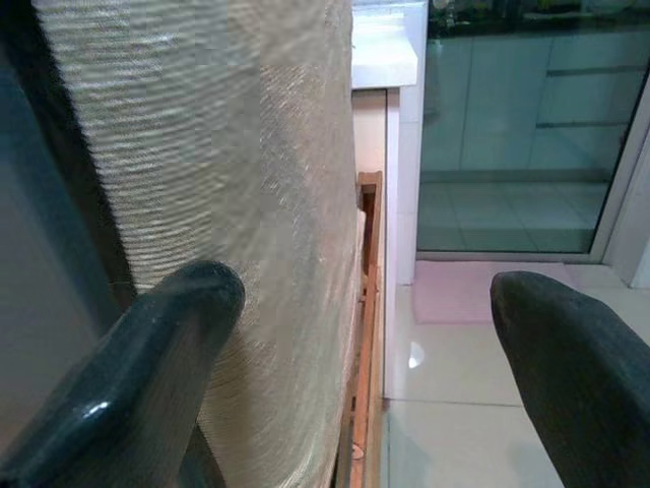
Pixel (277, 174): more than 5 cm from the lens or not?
Yes
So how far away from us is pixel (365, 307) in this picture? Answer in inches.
Roughly 17 in
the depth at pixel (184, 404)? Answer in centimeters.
Roughly 7 cm
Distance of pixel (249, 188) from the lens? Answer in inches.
Roughly 4 in
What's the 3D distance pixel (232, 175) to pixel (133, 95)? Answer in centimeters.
Roughly 3 cm
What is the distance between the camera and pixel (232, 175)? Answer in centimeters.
Roughly 10 cm
